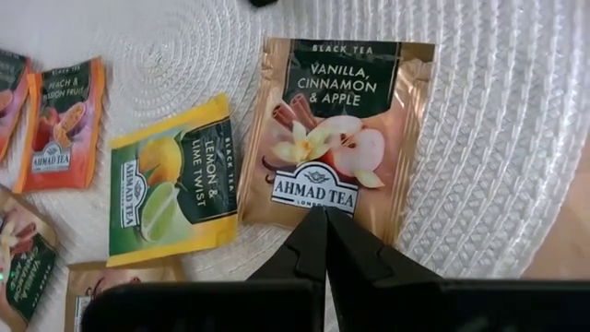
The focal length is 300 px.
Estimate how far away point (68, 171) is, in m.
0.161
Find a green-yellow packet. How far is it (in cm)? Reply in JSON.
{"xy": [172, 169], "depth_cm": 13.3}
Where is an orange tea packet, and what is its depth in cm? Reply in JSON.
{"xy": [66, 88], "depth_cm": 17.4}
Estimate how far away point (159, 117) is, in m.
0.145
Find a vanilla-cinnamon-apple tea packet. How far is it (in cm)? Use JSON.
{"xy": [341, 100], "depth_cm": 10.5}
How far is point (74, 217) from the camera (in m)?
0.154
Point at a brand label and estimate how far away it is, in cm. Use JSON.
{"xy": [134, 185], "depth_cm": 13.9}
